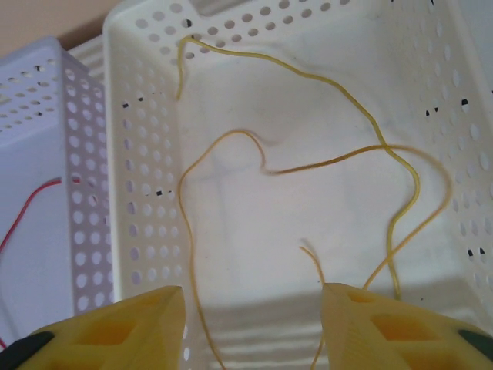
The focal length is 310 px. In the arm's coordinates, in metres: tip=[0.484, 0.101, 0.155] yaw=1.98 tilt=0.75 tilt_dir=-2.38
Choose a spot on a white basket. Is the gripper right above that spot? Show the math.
White basket: pixel (401, 54)
Spot straight below the gripper: (310, 277)
Error right in the picture ≈ 0.077 m
Error up in the picture ≈ 0.156 m
Picture right, in the arm's axes = (cos(yaw), sin(yaw)) = (cos(1.98), sin(1.98)) = (-0.398, 0.917)
Picture up, in the arm's axes = (-sin(yaw), cos(yaw)) = (-0.917, -0.398)
Move = error right × picture right + error up × picture up = 0.077 × (-0.398, 0.917) + 0.156 × (-0.917, -0.398) = (-0.174, 0.009) m
Target = tip + move = (0.484, 0.101) + (-0.174, 0.009) = (0.310, 0.110) m
Length of the move = √((-0.174)² + 0.009²) = 0.174 m
Lined up (within 0.02 m)? 0.174 ≥ 0.02, so no
